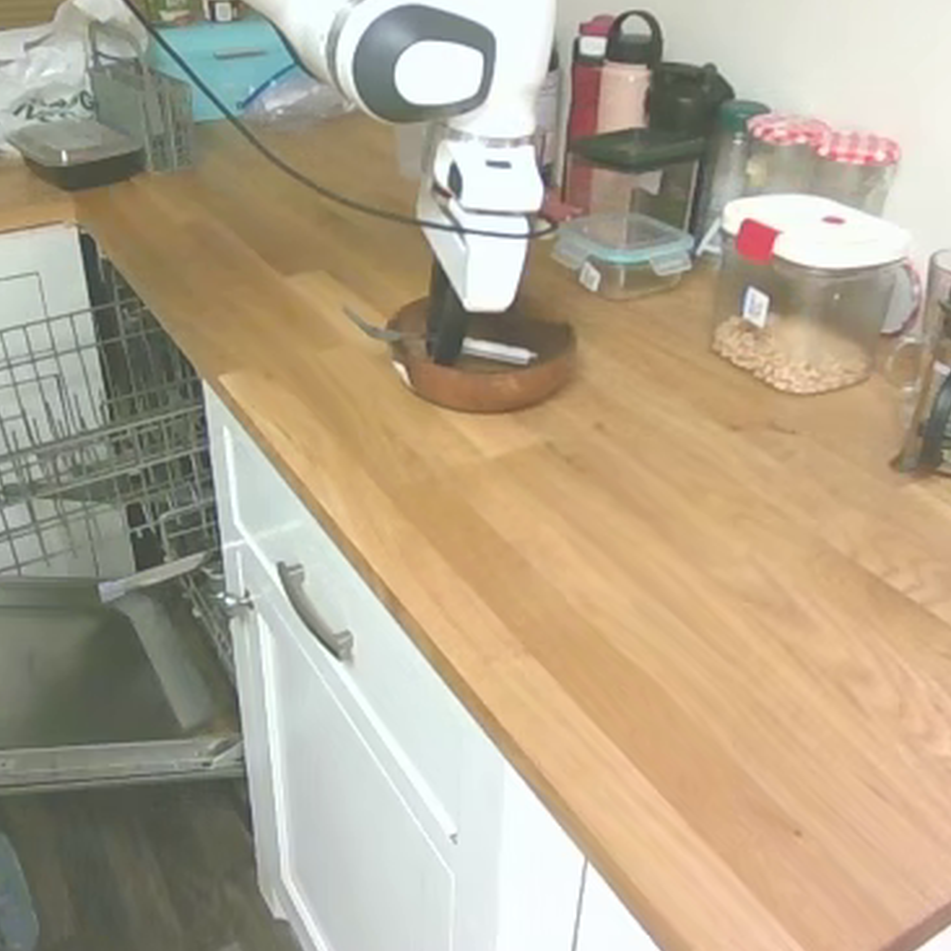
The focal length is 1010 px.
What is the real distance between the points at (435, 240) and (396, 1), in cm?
23.1
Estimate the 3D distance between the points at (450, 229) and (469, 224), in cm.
7.2
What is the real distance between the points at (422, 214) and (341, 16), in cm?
23.7
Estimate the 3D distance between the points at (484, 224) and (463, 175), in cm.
4.0
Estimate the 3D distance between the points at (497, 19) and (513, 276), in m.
0.188
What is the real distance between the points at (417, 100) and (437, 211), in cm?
16.6
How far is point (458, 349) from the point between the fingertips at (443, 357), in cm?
3.5
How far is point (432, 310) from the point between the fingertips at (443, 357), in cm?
4.4
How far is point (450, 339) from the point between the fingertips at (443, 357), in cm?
4.5
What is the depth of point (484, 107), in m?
0.764
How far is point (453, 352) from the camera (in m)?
0.888
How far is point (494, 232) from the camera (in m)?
0.764
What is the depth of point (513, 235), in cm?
76.7
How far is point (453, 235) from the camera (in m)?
0.825
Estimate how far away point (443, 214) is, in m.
0.857
